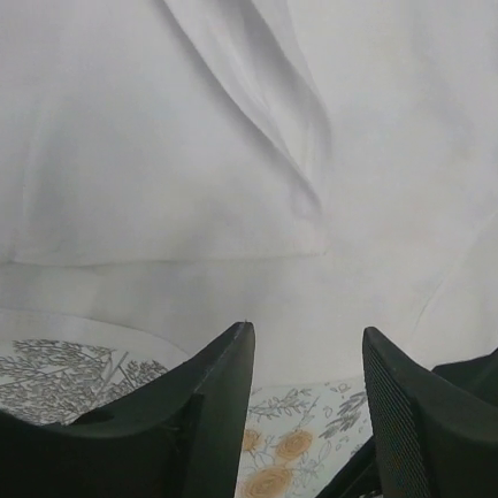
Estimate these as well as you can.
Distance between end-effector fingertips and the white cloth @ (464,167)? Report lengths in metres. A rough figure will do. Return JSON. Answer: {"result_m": 0.16}
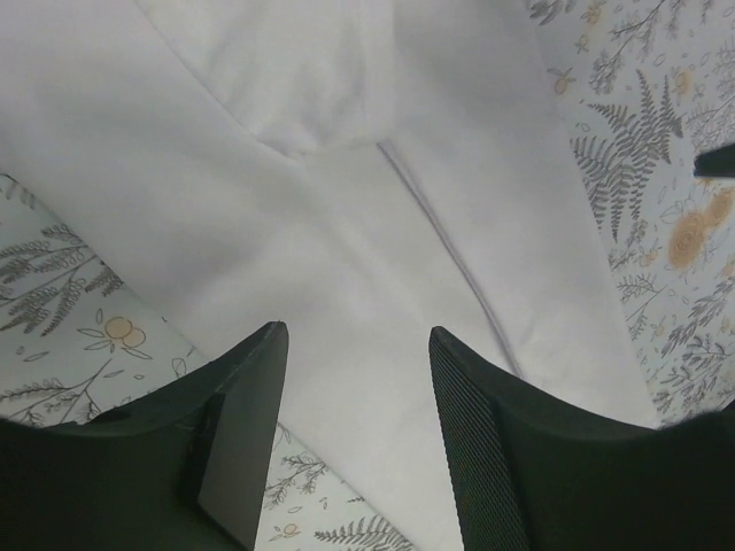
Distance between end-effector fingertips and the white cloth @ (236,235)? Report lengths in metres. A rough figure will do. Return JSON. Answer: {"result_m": 0.09}
